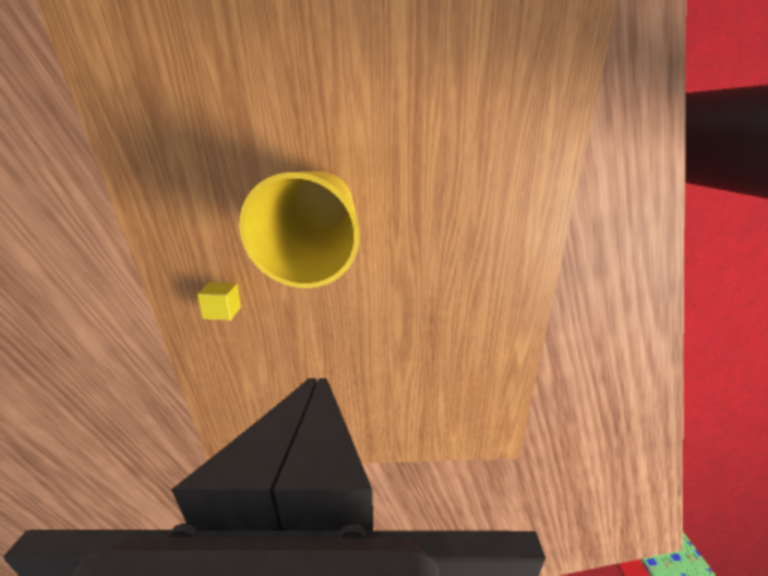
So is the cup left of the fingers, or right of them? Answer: left
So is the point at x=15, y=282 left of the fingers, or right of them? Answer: left
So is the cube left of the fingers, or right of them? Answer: left
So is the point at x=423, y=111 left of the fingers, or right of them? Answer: right
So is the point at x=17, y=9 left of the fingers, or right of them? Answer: left
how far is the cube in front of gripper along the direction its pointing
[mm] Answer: 161 millimeters
